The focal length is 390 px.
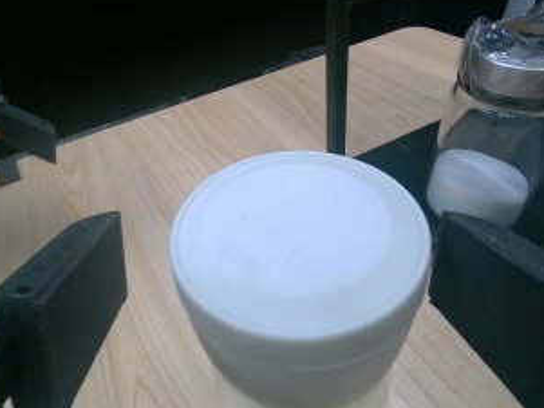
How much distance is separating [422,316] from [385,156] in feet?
0.51

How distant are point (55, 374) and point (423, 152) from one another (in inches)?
13.26

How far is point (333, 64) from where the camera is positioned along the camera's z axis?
0.919ft

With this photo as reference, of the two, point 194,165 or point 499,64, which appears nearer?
point 499,64

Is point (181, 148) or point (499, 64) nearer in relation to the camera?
point (499, 64)

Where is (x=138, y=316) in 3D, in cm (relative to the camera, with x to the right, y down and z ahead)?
(-8.6, 7.3, 24.7)

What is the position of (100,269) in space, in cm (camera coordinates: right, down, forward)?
(-3.6, 1.4, 7.9)

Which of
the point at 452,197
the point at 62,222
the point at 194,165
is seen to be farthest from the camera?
the point at 194,165

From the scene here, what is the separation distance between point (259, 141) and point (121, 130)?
0.521 feet

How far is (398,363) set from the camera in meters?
0.22

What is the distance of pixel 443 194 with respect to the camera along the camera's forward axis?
0.26 meters

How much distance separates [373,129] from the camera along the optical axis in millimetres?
386

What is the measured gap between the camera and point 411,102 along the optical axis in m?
0.42

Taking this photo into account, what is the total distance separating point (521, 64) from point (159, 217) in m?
0.25

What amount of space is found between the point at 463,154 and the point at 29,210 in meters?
0.34

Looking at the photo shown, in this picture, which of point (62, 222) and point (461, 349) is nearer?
point (461, 349)

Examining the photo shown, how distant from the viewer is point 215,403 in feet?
0.67

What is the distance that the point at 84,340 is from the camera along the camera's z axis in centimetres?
7.2

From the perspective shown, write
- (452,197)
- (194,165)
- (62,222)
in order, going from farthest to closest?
1. (194,165)
2. (62,222)
3. (452,197)

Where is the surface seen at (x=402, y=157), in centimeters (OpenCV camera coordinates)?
(10.9, -3.9, 34.1)

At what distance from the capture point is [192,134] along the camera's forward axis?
40.5cm

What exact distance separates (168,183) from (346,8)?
0.20 metres

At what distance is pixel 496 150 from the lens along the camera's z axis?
0.23 meters
